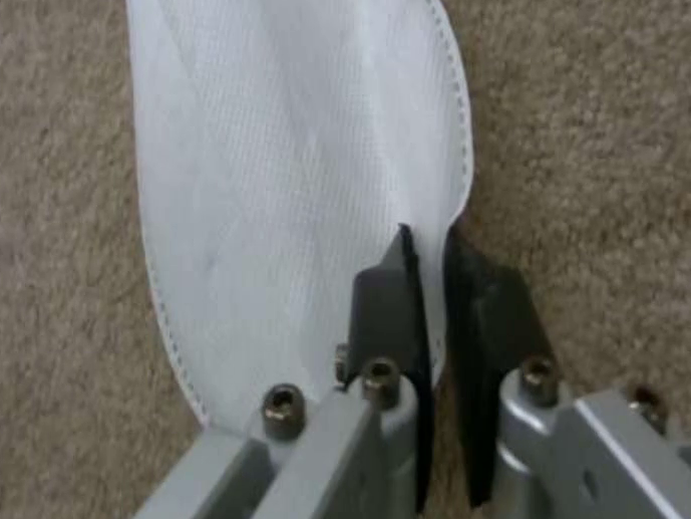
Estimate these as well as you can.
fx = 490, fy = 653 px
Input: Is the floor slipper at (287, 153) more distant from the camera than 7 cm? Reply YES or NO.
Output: YES.
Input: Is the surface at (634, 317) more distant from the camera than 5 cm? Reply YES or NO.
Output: YES.
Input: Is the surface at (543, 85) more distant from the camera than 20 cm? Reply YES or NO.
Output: NO.
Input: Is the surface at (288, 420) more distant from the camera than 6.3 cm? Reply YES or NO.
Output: YES.
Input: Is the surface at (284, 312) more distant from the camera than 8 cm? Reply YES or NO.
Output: YES.
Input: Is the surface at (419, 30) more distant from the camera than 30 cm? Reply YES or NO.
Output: NO.
